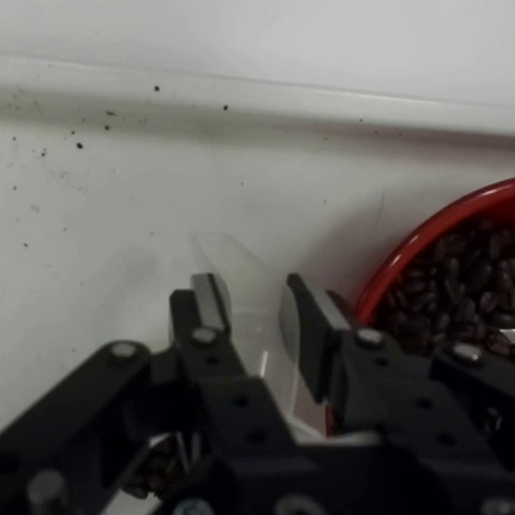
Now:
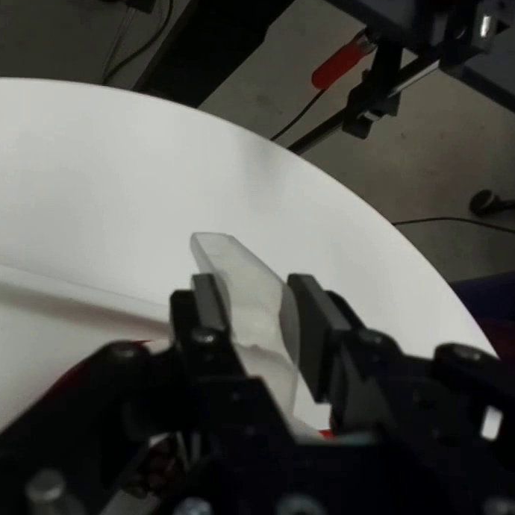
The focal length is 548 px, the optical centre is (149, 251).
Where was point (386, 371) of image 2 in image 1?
on the gripper
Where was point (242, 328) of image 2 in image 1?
moved
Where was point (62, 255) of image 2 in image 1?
[319, 45]
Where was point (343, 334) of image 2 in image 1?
on the gripper
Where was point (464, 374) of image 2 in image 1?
on the gripper
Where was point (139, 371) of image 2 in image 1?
on the gripper
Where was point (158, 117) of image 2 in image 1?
out of view
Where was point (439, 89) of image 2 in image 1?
out of view
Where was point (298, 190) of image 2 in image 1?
out of view
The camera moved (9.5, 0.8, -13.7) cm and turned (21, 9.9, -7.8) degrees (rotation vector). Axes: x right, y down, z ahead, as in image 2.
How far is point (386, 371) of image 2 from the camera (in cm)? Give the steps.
Same point in image 1: it moves with the camera, so can't triangulate
Depth ~ 11.1 cm
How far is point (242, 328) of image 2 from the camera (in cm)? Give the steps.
Same point in image 1: it moved, so can't triangulate
Depth ~ 15.5 cm
